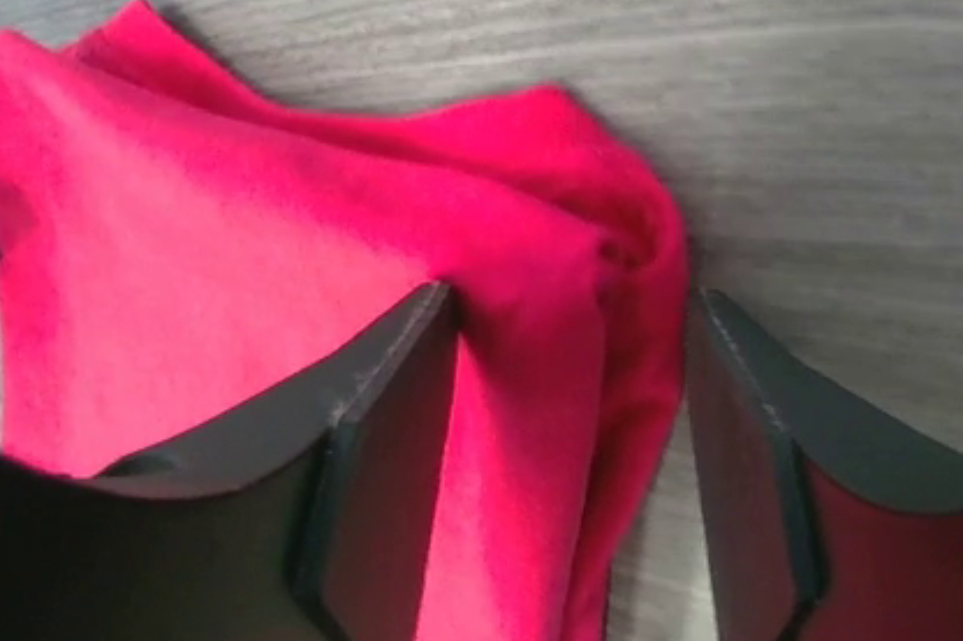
How much lateral travel brings the tool tip in line with the red cloth at <200, 234>, in centimeters? My estimate is 7.8 cm to the left.
How much further along its pointing direction must the tool tip go to reach the level of the red cloth at <200, 234>, in centimeters? Close to 3.5 cm.
